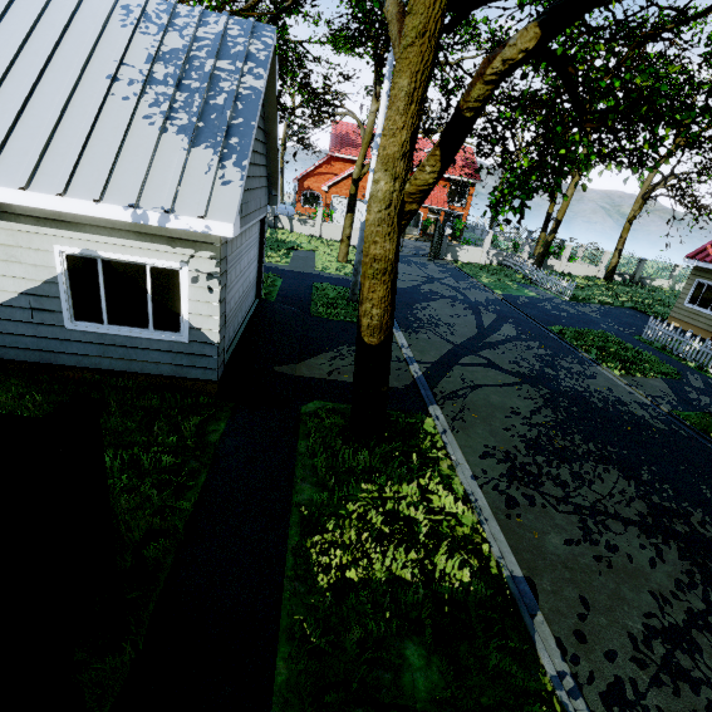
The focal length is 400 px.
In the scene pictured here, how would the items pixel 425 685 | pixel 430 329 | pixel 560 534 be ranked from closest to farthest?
pixel 425 685 → pixel 560 534 → pixel 430 329

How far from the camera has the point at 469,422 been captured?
8.61 m

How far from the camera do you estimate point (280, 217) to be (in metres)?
28.9

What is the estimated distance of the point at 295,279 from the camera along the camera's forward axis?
17092 millimetres

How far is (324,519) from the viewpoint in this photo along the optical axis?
5257 millimetres

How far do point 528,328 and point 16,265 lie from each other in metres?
15.9

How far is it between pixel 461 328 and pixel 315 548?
1146cm

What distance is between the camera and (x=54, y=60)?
21.8 feet

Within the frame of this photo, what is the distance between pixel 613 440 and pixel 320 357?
23.1ft

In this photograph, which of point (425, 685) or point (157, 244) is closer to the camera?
point (425, 685)

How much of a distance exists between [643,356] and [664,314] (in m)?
10.2

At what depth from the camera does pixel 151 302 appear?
690cm

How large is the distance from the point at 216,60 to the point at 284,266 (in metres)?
11.7

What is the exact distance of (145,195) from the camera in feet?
19.5

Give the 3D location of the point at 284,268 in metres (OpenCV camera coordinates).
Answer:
(-3.28, -4.05, 18.67)

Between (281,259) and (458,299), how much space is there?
28.9ft

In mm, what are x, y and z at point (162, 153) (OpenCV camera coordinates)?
(-2964, -3106, 6286)

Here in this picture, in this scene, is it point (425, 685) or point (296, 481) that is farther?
point (296, 481)

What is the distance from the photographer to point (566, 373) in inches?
484

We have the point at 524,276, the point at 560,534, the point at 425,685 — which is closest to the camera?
the point at 425,685

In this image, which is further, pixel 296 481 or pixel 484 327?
pixel 484 327

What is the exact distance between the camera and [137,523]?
481 centimetres

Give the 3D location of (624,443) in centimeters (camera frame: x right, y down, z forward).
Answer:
(599, 195, 880)
